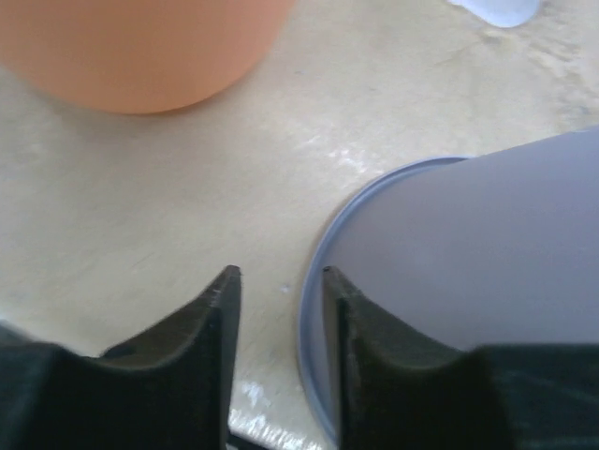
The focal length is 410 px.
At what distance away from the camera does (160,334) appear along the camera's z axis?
83 millimetres

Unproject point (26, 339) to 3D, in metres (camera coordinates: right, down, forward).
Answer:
(-0.167, 0.070, 0.240)

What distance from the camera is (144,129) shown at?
0.27 meters

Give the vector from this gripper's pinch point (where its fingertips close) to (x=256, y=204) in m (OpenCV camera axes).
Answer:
(-0.023, -0.031, 0.130)

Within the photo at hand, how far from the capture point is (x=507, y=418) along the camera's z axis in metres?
0.03

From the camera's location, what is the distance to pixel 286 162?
287 millimetres

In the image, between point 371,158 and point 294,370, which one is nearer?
point 294,370

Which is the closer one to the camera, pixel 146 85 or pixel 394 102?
pixel 146 85

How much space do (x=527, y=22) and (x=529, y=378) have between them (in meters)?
0.40

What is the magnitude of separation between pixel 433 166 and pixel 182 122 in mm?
186

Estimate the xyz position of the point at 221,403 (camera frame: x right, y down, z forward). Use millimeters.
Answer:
(-19, 43, 97)

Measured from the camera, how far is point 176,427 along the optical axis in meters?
0.06

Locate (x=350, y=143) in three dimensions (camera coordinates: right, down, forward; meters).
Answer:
(0.037, -0.059, 0.299)

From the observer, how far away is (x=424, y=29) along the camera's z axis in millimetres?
322

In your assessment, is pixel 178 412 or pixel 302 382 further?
pixel 302 382

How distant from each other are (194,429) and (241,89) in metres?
0.25

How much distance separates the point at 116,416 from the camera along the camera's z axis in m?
0.04

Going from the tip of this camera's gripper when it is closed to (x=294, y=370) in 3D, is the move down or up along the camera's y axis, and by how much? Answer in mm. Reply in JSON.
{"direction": "down", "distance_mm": 81}

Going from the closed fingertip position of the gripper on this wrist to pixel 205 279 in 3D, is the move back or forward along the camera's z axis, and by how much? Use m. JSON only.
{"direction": "forward", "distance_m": 0.118}

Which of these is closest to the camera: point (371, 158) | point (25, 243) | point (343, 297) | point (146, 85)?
point (343, 297)

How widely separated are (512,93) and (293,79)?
182 millimetres

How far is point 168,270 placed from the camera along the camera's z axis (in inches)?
10.32

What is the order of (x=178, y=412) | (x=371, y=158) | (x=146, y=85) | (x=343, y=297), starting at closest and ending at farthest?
1. (x=178, y=412)
2. (x=343, y=297)
3. (x=146, y=85)
4. (x=371, y=158)

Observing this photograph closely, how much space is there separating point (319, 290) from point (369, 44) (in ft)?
0.61

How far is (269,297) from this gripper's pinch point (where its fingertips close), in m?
0.13

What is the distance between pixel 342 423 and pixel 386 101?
261 millimetres

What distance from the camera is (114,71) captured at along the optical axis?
0.19m
